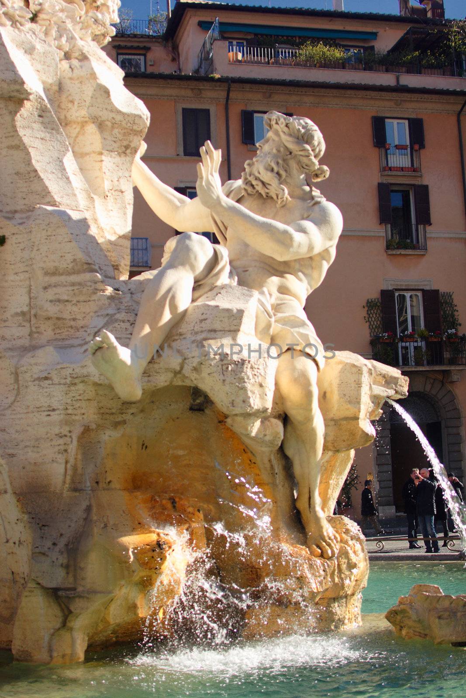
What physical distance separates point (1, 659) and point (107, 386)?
5.14 feet

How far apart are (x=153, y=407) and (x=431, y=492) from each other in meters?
7.14

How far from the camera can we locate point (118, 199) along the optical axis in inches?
247

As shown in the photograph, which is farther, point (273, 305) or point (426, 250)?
point (426, 250)

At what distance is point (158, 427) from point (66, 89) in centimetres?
240

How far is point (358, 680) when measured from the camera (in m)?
4.43

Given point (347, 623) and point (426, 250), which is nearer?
point (347, 623)

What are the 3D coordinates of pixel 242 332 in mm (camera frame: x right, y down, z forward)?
(53, -90, 5004)

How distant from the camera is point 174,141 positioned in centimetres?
2262

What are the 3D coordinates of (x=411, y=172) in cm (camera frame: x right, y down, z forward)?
(465, -459, 2383)

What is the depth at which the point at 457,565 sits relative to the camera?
29.7 ft

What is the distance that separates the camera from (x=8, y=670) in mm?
4645

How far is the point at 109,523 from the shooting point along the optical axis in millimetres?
4887

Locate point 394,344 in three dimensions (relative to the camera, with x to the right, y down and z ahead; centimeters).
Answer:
(393, -11, 2220)

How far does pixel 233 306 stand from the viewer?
5.08 metres

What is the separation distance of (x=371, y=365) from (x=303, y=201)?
119cm

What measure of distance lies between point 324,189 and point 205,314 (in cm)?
1856

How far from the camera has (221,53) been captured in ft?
76.7

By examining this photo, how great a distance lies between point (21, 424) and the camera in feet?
16.5

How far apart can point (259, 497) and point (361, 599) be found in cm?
179

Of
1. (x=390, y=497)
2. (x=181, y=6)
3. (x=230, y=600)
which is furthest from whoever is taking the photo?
(x=181, y=6)

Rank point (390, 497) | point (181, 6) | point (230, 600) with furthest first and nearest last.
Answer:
point (181, 6), point (390, 497), point (230, 600)
